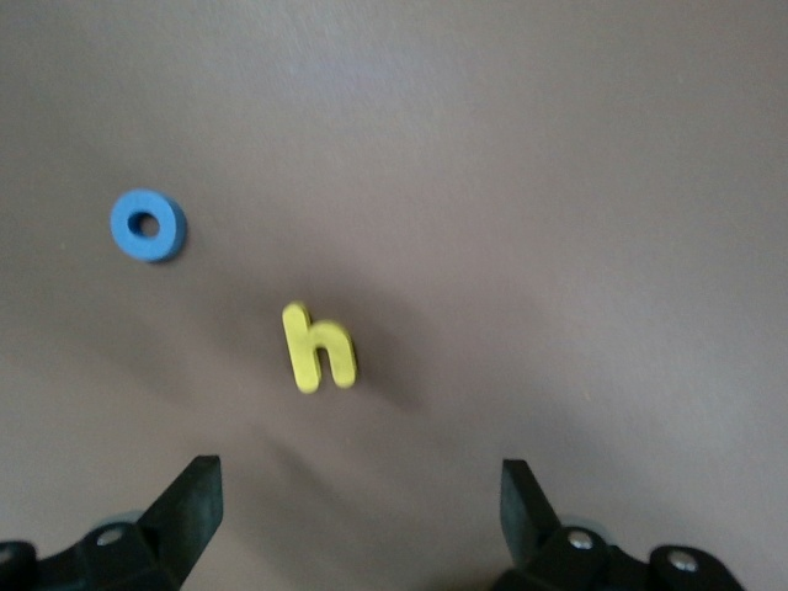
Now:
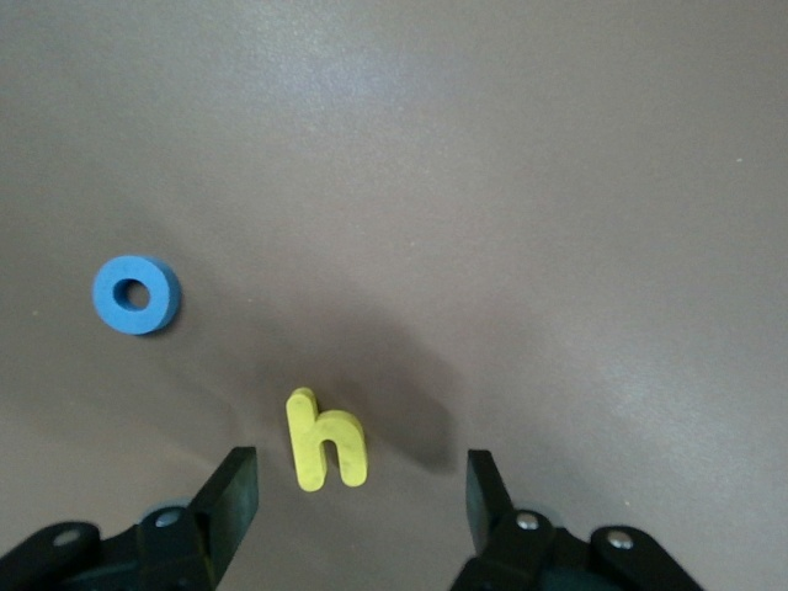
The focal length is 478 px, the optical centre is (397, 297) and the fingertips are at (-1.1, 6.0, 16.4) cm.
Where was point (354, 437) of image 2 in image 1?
[342, 342]
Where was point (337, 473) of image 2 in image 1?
[330, 376]
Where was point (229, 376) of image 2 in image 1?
[230, 297]
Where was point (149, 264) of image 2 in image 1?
[157, 197]
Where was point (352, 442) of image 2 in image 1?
[341, 346]
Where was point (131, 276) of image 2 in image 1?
[143, 208]
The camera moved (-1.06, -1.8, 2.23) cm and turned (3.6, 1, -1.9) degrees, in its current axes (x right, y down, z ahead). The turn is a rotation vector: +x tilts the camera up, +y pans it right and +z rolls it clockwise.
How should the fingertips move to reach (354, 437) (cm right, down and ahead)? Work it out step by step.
In image 1: (342, 342)
Lens distortion: small
Without the rotation = (342, 342) rotated by (-3.6, -1, 1.9) degrees = (331, 371)
Disparity in y = 371 − 437 = -66 px
Pixels from centre = 371 − 297 = 74 px
Depth = (focal length × move down − pixels from centre × move ahead) / disparity = (478 × (-1.8) − 74 × 2.23) / (-66) = (-860.4 − 165.02) / (-66) = -1025.42 / (-66) = 15.5 cm
Right of the camera = (x − centre x) × depth / focal length = (354 − 397) × 15.5 / 478 = -1.4 cm
Down from the camera = (y − centre y) × depth / focal length = (437 − 297) × 15.5 / 478 = 4.5 cm
From the fingertips = (right, down, depth) − fingertips = (-1.4, 4.5, 15.5) − (-1.1, 6.0, 16.4) = (-0.3, -1.5, -0.9) cm
Between the fingers? maybe
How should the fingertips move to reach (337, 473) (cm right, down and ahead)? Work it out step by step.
In image 1: (330, 376)
Lens distortion: small
Without the rotation = (330, 376) rotated by (-3.6, -1, 1.9) degrees = (317, 405)
Disparity in y = 405 − 473 = -68 px
Pixels from centre = 405 − 297 = 108 px
Depth = (focal length × move down − pixels from centre × move ahead) / disparity = (478 × (-1.8) − 108 × 2.23) / (-68) = (-860.4 − 240.84) / (-68) = -1101.24 / (-68) = 16.2 cm
Right of the camera = (x − centre x) × depth / focal length = (337 − 397) × 16.2 / 478 = -2.0 cm
Down from the camera = (y − centre y) × depth / focal length = (473 − 297) × 16.2 / 478 = 6.0 cm
From the fingertips = (right, down, depth) − fingertips = (-2.0, 6.0, 16.2) − (-1.1, 6.0, 16.4) = (-0.9, 0.0, -0.2) cm
Between the fingers? yes
